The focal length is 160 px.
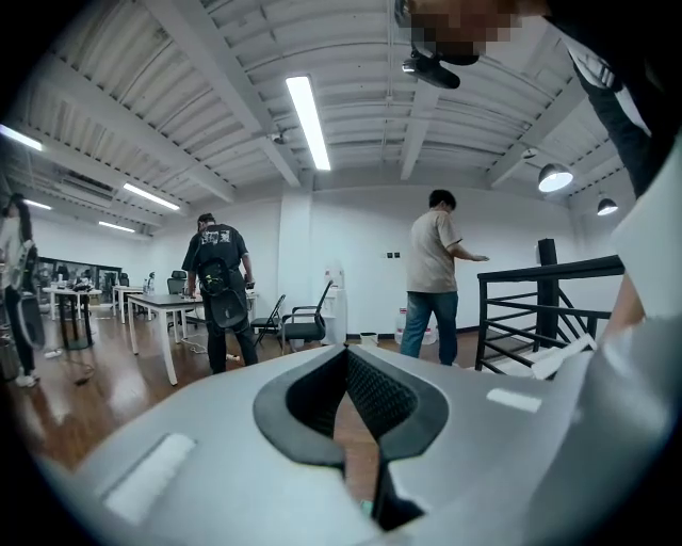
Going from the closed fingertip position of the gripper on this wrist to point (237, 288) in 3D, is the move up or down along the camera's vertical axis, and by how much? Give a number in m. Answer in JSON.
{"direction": "down", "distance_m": 0.089}

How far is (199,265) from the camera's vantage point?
3.170 feet

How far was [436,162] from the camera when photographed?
7.080 feet

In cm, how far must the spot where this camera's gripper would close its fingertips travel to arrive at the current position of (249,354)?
137.8

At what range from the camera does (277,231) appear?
2.523 metres

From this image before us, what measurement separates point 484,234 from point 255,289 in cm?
395.4

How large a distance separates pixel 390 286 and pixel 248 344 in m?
1.931

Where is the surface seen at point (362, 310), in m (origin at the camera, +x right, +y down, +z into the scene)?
(0.307, 0.616, 2.346)

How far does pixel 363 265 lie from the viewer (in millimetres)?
2383

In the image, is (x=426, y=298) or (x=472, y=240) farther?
(x=472, y=240)

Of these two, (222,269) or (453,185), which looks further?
(453,185)

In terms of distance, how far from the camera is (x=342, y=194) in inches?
96.55

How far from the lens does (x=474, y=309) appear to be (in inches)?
83.29

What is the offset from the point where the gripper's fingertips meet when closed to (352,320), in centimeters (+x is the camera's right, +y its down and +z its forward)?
(14.1, 71.1, 224.0)

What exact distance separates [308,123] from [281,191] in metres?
1.670

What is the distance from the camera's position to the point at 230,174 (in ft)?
7.356

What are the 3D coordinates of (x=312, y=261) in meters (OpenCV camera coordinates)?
(-0.454, -0.120, 2.456)

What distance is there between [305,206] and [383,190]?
4.110 ft

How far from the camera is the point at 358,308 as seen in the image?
235.3cm

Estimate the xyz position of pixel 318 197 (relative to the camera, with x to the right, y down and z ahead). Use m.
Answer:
(-0.395, -1.176, 2.494)

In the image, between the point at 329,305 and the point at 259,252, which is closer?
the point at 329,305

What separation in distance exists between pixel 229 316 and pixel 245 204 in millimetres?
2458

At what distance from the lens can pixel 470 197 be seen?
2.183 metres

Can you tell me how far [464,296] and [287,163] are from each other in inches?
127.07

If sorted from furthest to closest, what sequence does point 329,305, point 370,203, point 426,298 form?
point 370,203 → point 329,305 → point 426,298

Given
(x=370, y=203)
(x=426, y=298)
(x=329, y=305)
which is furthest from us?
(x=370, y=203)

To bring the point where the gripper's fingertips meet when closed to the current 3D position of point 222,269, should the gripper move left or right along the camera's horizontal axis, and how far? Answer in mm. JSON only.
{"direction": "left", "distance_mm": 891}
